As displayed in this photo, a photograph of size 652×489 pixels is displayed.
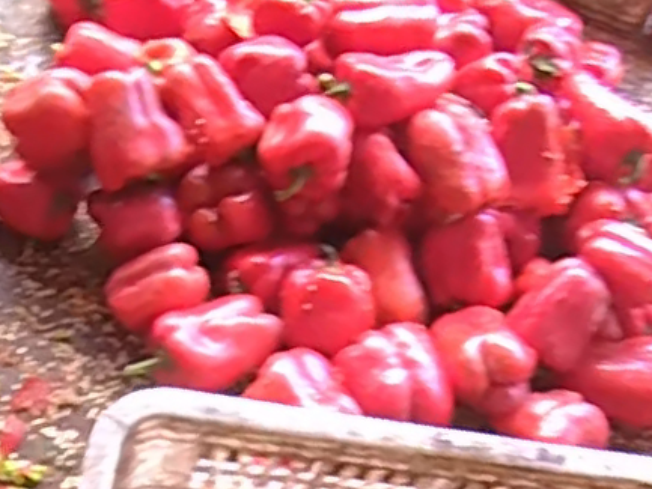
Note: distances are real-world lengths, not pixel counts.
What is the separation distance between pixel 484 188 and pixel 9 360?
0.475m

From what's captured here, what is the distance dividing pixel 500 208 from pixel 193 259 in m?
0.313

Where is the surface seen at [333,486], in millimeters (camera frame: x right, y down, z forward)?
(5, 155, 549)

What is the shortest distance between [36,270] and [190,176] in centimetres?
18.1

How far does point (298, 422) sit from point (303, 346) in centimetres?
28.7

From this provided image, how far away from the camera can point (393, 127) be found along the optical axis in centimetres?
88.6

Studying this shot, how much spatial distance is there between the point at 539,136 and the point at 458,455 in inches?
18.26

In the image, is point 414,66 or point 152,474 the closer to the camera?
point 152,474

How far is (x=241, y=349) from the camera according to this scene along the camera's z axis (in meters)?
0.756

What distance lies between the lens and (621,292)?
2.758 ft

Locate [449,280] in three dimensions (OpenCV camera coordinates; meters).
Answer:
(0.123, 0.036, 0.858)

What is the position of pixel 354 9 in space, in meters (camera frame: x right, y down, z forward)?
(0.031, -0.258, 0.934)

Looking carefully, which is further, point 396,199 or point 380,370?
point 396,199

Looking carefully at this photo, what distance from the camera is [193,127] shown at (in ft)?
2.670

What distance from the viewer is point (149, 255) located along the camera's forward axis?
0.785 m

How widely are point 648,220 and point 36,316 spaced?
0.634 m

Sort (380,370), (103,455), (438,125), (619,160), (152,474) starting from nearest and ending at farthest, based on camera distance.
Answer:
1. (103,455)
2. (152,474)
3. (380,370)
4. (438,125)
5. (619,160)

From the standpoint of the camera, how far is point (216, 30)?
0.995m

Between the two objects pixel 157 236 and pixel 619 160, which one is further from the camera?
pixel 619 160

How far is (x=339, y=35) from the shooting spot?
93.8 cm

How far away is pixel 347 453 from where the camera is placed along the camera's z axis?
0.498 metres

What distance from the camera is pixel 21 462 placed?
2.363 feet

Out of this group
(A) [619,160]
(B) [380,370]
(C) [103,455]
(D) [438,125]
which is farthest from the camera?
(A) [619,160]
